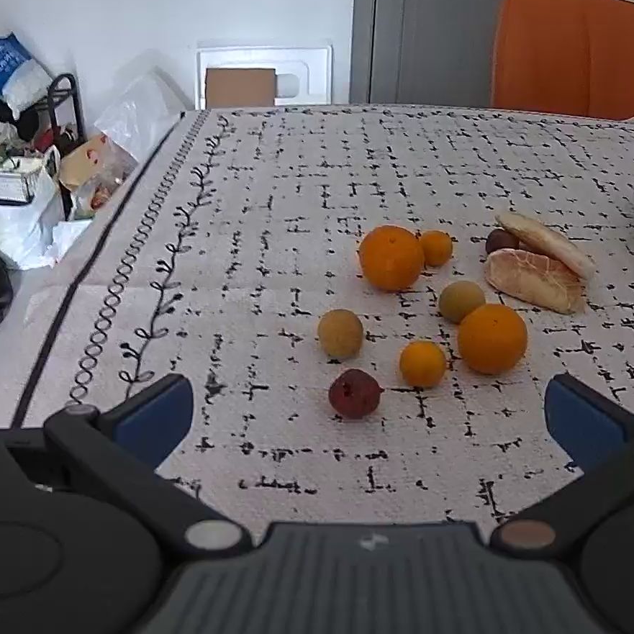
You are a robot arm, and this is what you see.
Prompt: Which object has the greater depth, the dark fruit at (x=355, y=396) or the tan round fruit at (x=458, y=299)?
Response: That's the tan round fruit.

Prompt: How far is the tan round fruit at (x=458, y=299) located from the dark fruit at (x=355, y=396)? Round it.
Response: Close to 10 centimetres.

